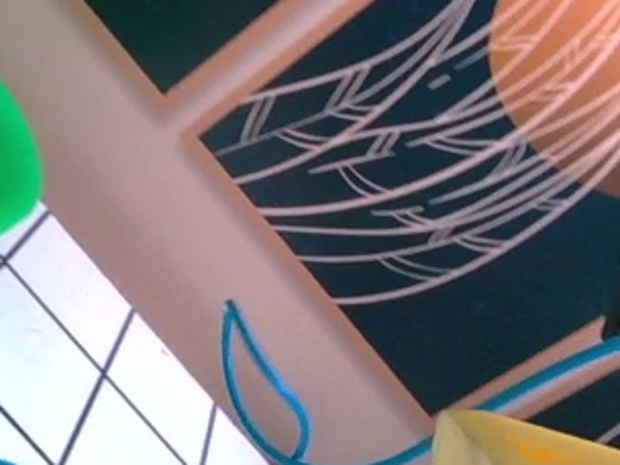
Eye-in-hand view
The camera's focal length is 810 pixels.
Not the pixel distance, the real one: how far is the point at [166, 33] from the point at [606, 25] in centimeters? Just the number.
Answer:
31.8
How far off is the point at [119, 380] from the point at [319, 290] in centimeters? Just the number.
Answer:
19.5
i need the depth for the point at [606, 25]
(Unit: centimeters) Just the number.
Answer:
59.8
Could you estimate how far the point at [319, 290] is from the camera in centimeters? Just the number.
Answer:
67.6
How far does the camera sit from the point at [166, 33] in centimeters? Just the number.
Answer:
60.1
